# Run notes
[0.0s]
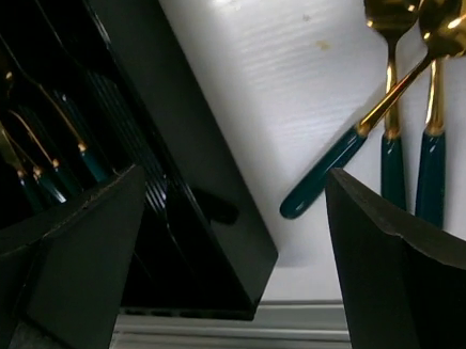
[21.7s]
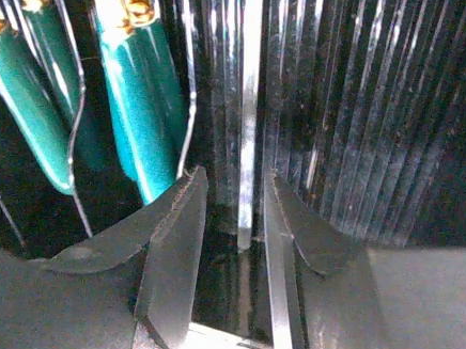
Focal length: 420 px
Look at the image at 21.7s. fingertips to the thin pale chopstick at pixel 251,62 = 1.6 inches.
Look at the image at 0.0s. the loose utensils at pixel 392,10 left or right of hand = Right.
